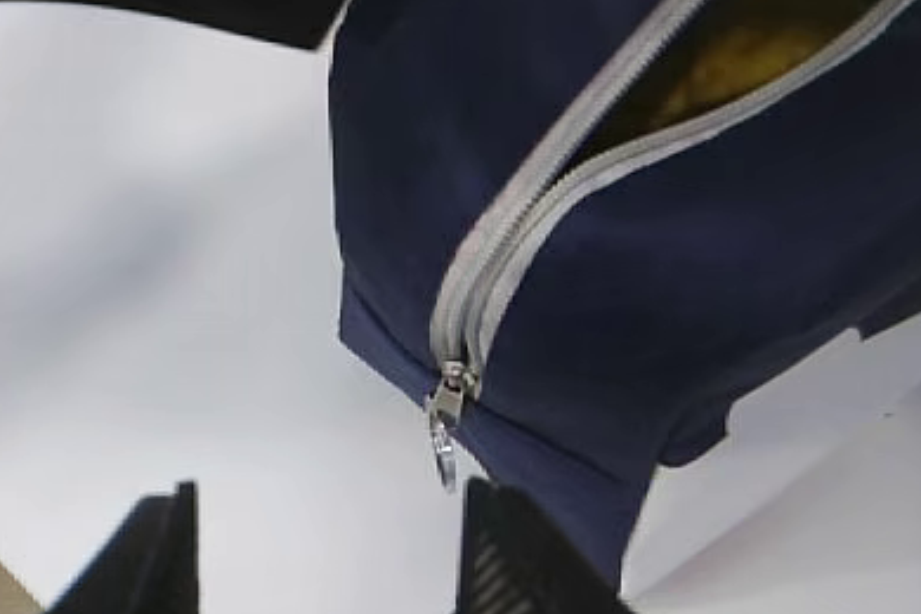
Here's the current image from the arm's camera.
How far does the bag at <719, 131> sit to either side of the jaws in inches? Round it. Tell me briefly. My estimate is 3 inches right.
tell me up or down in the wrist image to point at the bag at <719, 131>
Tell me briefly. Head up to aim at the bag at <719, 131>.
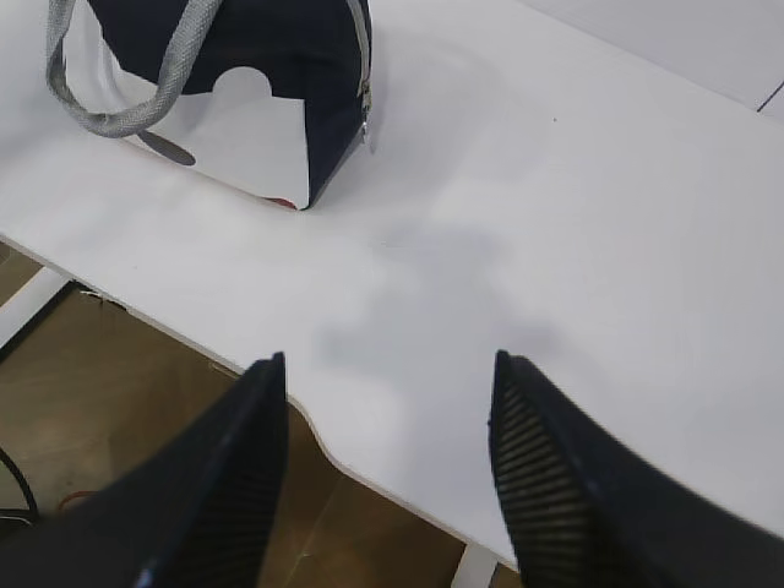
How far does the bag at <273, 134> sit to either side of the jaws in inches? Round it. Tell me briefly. My estimate is 3 inches left.
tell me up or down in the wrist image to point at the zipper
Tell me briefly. Head up to aim at the zipper.
